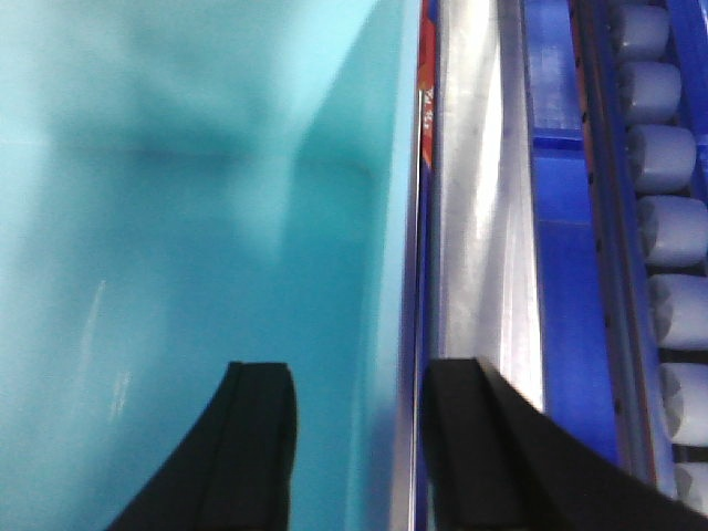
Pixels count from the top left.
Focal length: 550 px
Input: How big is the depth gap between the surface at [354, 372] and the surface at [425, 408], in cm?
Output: 12.7 centimetres
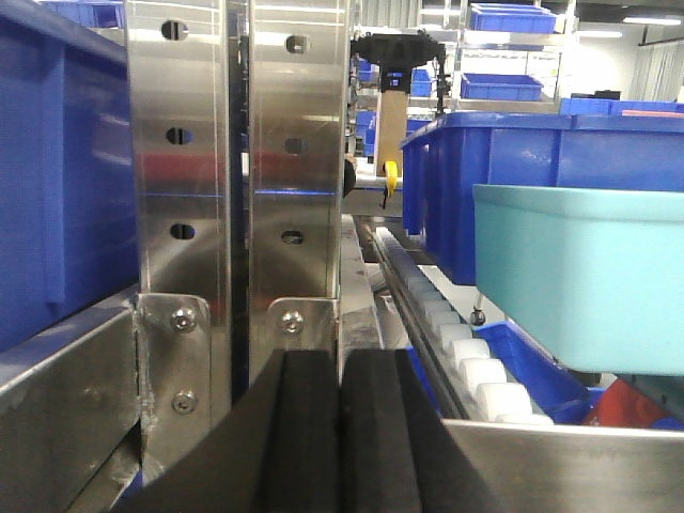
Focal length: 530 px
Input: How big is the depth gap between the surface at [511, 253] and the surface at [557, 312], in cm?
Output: 8.3 centimetres
